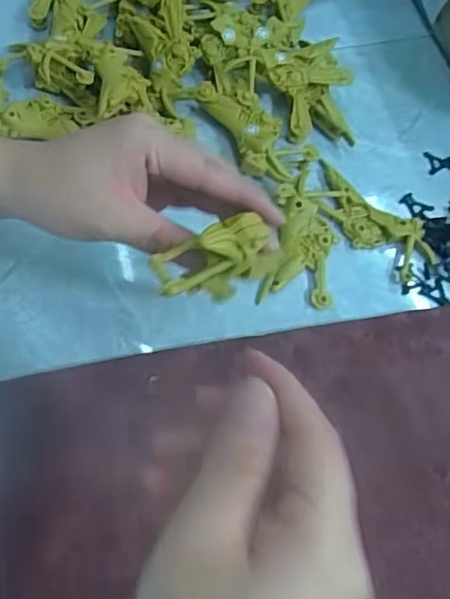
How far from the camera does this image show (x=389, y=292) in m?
0.424

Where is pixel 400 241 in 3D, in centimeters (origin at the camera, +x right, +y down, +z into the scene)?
(12.1, -4.6, 43.3)

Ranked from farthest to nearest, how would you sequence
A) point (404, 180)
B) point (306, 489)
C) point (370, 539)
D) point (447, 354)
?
point (404, 180), point (447, 354), point (370, 539), point (306, 489)

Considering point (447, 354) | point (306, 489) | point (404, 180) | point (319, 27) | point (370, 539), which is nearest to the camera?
point (306, 489)

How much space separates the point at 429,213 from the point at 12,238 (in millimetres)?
307

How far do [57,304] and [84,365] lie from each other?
4.5 centimetres

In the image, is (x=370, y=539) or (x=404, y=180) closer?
(x=370, y=539)

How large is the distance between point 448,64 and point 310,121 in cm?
15.9

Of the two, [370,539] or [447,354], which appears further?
[447,354]

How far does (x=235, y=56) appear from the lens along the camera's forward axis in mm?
439

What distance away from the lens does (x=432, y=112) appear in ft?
1.636

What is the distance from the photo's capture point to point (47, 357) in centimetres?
35.9

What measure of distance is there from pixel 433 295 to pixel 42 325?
26.7 centimetres

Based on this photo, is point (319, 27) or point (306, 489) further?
point (319, 27)

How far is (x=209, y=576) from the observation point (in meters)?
0.186

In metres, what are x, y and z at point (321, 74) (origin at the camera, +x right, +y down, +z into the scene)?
(0.077, -0.185, 0.456)

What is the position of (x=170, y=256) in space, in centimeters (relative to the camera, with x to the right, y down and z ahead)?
(-2.6, -2.2, 26.6)

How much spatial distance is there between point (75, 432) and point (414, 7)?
0.491 metres

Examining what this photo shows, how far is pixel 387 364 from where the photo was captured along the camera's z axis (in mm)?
397

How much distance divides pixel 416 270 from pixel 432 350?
5.7 cm

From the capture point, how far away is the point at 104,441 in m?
0.338

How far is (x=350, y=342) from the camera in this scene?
0.395 m

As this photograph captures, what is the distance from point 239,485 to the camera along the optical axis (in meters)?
0.199
